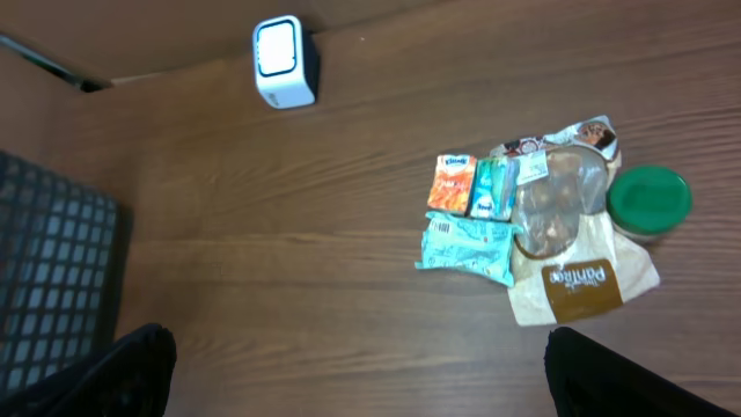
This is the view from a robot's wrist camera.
Viewing this photo upside down, on which side of the teal packet seen at (467, 243) does the green-lidded jar appear: left or right?
=> left
Cropping slivers off the image's lower edge, which object is lost sooner, the orange pack or the white barcode scanner?
=> the orange pack
The green-lidded jar never gets reached by a sideways scan starting at the image centre if the scan goes which way, left or right?
=> left
Would it be false to say the white barcode scanner is to the right of the teal packet seen at (467, 243) from the camera's view?
=> yes
Counting pixel columns from the left edge, does the white barcode scanner sit in a lower-numbered column than the orange pack?
=> yes
